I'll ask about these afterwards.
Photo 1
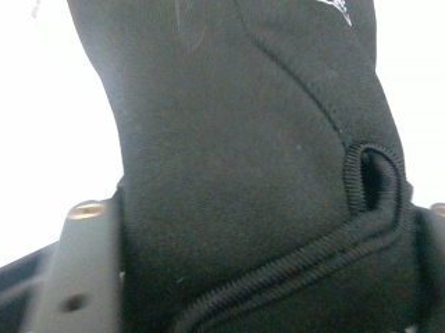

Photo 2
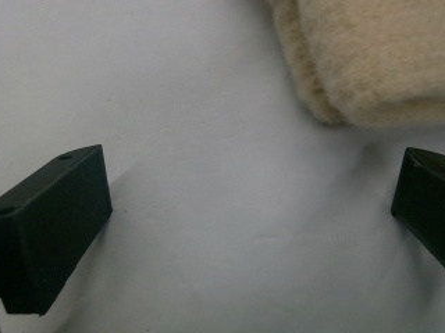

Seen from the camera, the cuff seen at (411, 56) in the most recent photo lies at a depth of 8 cm.
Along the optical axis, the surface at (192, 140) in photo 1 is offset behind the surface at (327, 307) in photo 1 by 2 cm.
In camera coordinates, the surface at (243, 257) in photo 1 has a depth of 7 cm.
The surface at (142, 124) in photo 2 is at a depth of 11 cm.
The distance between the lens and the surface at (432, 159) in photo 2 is 7 cm.
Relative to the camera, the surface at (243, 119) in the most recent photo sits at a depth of 11 cm.
